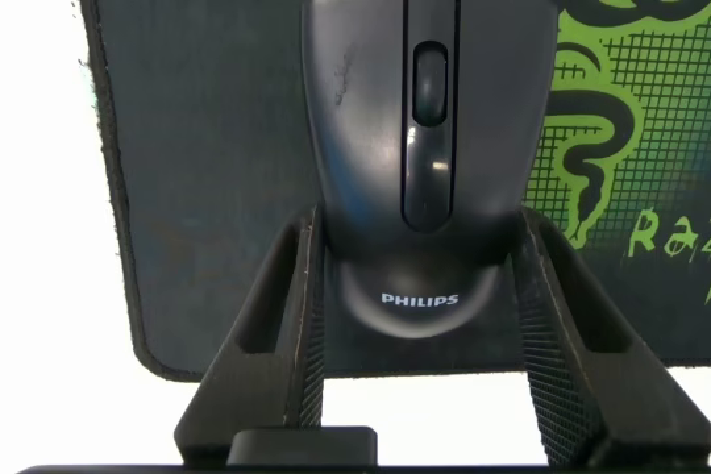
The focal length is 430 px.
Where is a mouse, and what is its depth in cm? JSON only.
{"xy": [428, 70], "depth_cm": 8.8}
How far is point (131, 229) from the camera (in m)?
0.142
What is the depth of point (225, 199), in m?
0.142
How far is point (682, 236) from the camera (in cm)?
16.2
